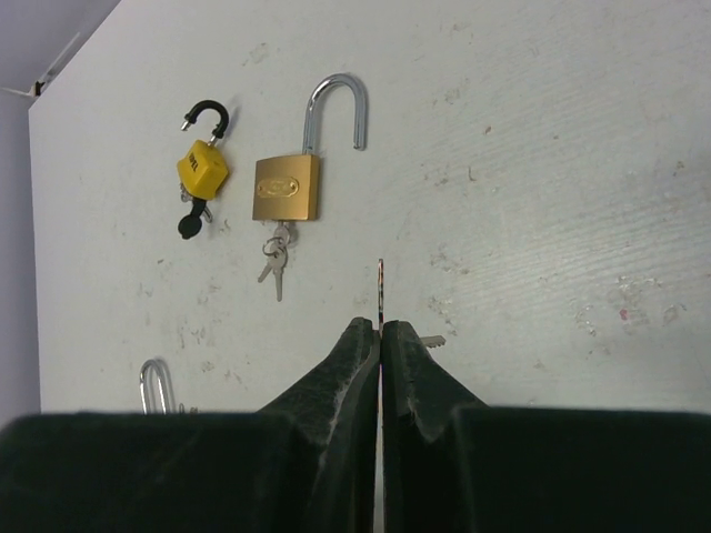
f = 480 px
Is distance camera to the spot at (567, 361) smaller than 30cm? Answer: yes
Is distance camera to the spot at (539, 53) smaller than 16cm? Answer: no
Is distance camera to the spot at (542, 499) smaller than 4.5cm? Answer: yes
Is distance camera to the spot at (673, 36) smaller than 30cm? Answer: yes
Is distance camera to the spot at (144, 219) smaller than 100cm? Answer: yes
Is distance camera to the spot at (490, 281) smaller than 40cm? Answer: yes
